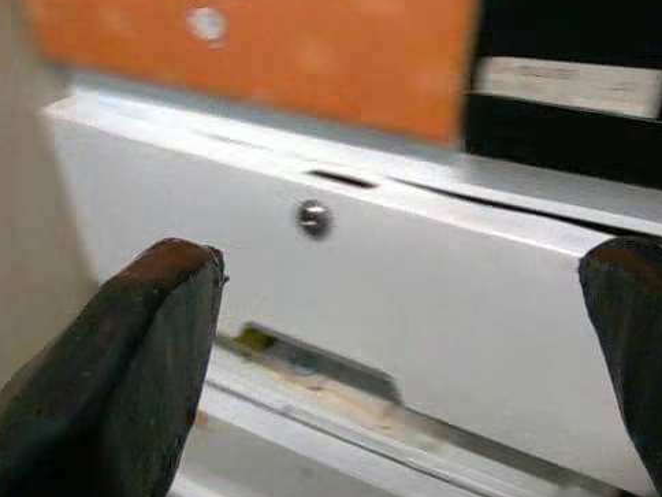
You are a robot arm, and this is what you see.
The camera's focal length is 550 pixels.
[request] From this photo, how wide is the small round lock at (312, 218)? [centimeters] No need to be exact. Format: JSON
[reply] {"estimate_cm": 2}
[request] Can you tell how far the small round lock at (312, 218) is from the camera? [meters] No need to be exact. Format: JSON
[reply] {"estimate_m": 0.31}
